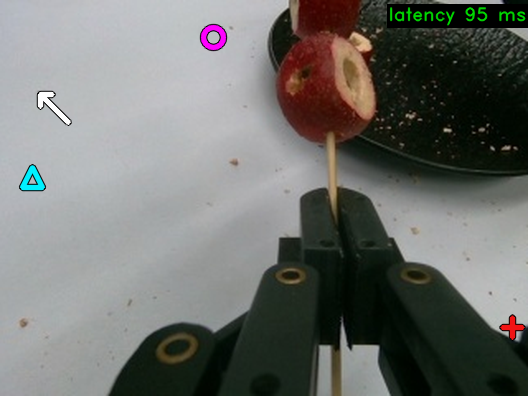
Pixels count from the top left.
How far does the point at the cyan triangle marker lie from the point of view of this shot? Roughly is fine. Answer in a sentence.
The z-distance from the camera to the point at the cyan triangle marker is 0.18 metres.
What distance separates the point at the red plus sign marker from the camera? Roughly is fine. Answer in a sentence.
The point at the red plus sign marker has a depth from the camera of 0.14 metres.
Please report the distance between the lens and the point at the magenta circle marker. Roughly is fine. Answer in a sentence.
The z-distance from the camera to the point at the magenta circle marker is 0.27 metres.
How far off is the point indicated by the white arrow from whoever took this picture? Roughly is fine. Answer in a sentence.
Along the camera's viewing axis, the point indicated by the white arrow is 0.21 metres out.
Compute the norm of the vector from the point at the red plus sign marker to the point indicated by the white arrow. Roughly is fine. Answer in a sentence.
The straight-line distance between the point at the red plus sign marker and the point indicated by the white arrow is 0.27 metres.
